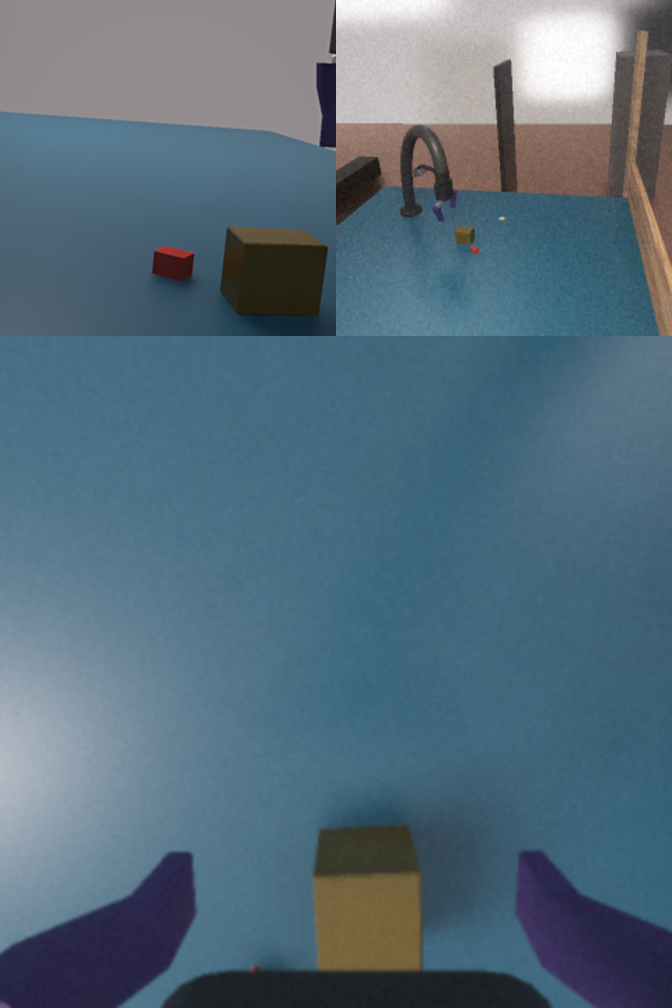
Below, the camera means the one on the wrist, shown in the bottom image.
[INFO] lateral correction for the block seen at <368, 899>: right: 0.5 centimeters
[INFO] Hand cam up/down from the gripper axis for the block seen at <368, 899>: down
